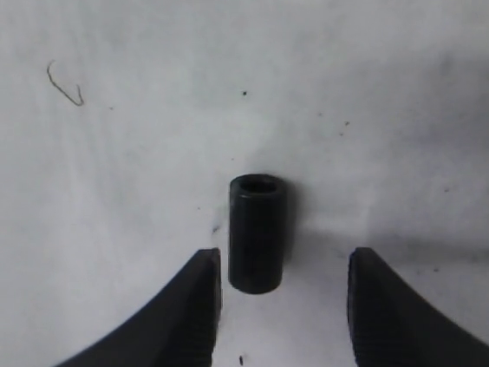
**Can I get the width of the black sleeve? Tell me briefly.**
To fit around the black sleeve, the fingers should spread 0.7 inches.

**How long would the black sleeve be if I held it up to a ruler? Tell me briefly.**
Measured along its longest side, the black sleeve is about 1.5 inches.

